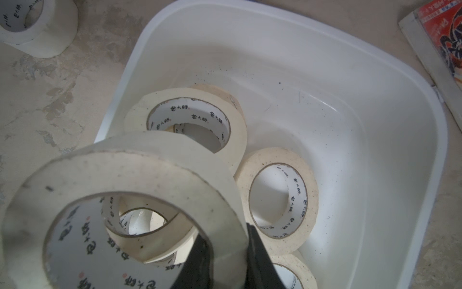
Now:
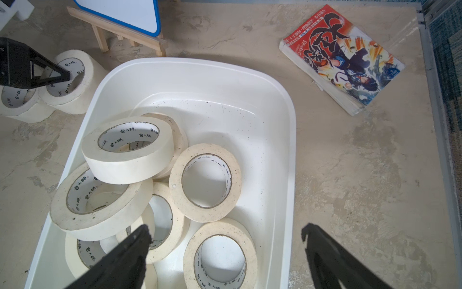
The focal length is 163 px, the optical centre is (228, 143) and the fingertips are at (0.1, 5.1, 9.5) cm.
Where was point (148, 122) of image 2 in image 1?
[210, 102]
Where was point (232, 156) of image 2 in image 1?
[310, 171]
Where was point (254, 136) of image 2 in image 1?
[334, 145]
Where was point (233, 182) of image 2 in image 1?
[308, 208]
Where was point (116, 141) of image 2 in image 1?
[163, 121]
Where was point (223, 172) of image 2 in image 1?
[287, 184]
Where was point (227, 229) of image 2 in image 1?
[288, 260]
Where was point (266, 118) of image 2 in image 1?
[360, 126]
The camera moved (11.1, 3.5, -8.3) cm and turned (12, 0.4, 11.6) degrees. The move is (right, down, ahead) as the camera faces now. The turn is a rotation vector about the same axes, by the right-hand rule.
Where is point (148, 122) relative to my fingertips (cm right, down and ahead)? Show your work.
In image 1: (210, 102)
Lens distortion: small
Corrected for the turn = (210, 102) rotated by (-12, -0.4, -11.6) degrees = (205, 141)
Shift in x = 205 - 148 = 57 px
Pixels from centre = 205 - 228 = -23 px
Depth = (focal length × move right - pixels from centre × move ahead) / shift = (163 × 11.1 - (-23) × (-8.3)) / 57 = (1809.3 - 190.9) / 57 = 1618.4 / 57 = 28.4 cm
Right of the camera ≈ -13.9 cm
Down from the camera ≈ -3.4 cm
Offset = (right, down, depth) - fingertips = (-13.9, -3.4, 28.4) - (0.1, 5.1, 9.5) = (-14.0, -8.5, 18.9) cm
Is that point where the fingertips would close? no
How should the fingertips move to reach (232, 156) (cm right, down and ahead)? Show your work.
In image 1: (310, 171)
Lens distortion: small
Corrected for the turn = (310, 171) rotated by (-12, -0.4, -11.6) degrees = (320, 189)
Shift in x = 320 - 232 = 88 px
Pixels from centre = 320 - 228 = 92 px
Depth = (focal length × move right - pixels from centre × move ahead) / shift = (163 × 11.1 - 92 × (-8.3)) / 88 = (1809.3 - (-763.6)) / 88 = 2572.9 / 88 = 29.2 cm
Right of the camera = (x - centre x) × depth / focal length = (232 - 228) × 29.2 / 163 = 0.7 cm
Down from the camera = (y - centre y) × depth / focal length = (156 - 143) × 29.2 / 163 = 2.3 cm
Offset = (right, down, depth) - fingertips = (0.7, 2.3, 29.2) - (0.1, 5.1, 9.5) = (0.6, -2.8, 19.7) cm
Is that point where the fingertips would close? no
